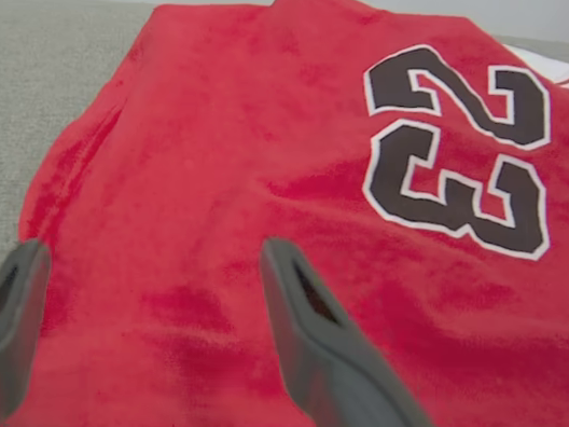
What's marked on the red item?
The number 23, outlined in white

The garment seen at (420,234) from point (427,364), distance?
1.9 inches.

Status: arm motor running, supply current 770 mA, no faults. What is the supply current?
770 mA

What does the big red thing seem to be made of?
It seems to be made of soft fabric.

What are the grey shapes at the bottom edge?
They look like the fingers of a gripper.

